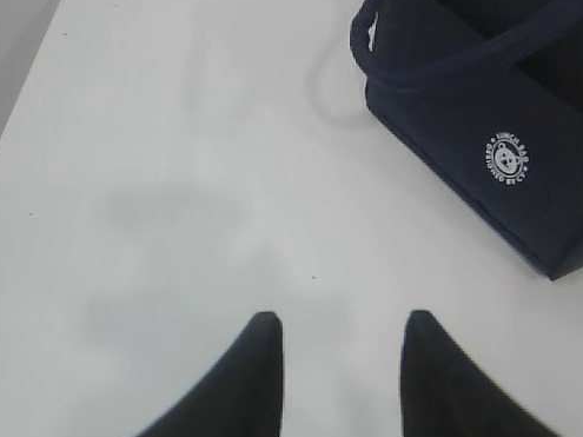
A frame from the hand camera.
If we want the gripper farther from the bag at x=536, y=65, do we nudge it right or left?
left
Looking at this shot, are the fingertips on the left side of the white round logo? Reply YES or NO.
YES
